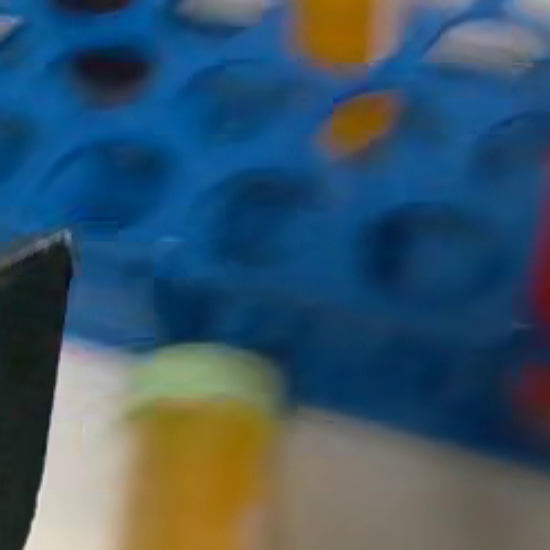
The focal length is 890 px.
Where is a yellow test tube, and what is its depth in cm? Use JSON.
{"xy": [195, 544], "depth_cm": 15.6}
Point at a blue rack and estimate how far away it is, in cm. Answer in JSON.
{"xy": [155, 128], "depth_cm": 21.5}
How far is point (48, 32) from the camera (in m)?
0.24
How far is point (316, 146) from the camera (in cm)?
21.3
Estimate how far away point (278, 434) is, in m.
0.20
